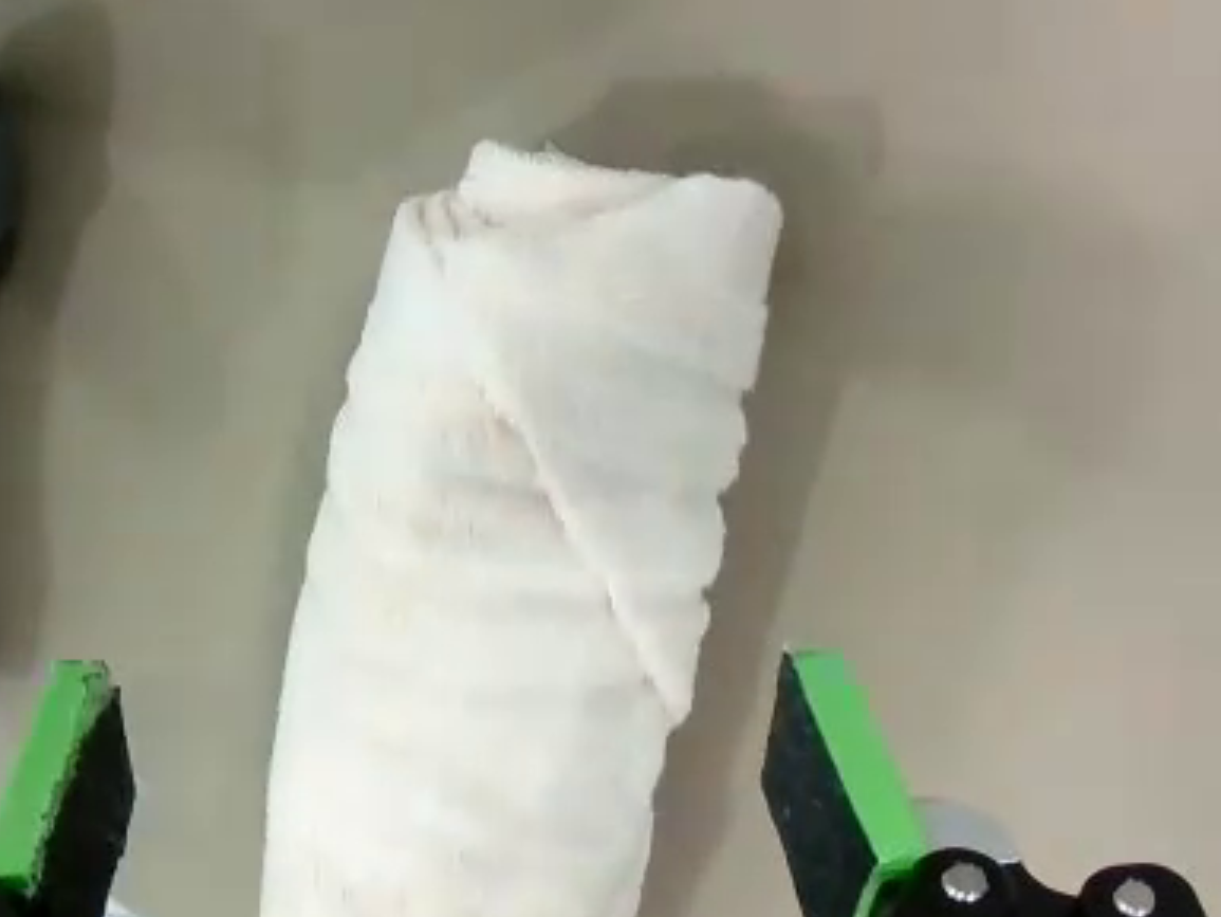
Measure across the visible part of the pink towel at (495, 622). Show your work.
Physical size: about 7.3 cm
Edges: (303, 583), (695, 664)
Size in pixels = sqrt((695 - 303)^2 + (664 - 583)^2) = 400 px
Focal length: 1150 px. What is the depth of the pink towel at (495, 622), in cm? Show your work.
Depth = focal length * physical size / size in pixels = 1150 * 7.3 / 400 = 21.0 cm
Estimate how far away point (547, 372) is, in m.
0.177
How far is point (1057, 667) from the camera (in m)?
0.211
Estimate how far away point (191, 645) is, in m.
0.299
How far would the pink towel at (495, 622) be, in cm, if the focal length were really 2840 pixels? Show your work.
Depth = focal length * physical size / size in pixels = 2840 * 7.3 / 400 = 51.8 cm
